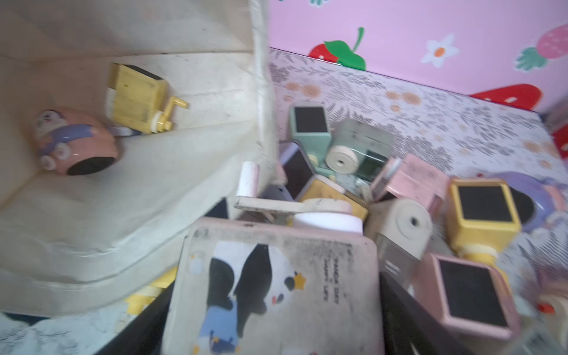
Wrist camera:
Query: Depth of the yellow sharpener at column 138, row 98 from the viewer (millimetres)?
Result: ~295 millimetres
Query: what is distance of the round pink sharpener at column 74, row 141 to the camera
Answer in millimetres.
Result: ~249 millimetres
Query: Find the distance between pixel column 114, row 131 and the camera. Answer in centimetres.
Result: ~31.6 centimetres
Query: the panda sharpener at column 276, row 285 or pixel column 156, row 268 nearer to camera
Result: the panda sharpener at column 276, row 285
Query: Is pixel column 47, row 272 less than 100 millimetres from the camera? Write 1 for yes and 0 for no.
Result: 0
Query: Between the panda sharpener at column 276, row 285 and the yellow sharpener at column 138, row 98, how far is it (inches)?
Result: ~13.4 inches
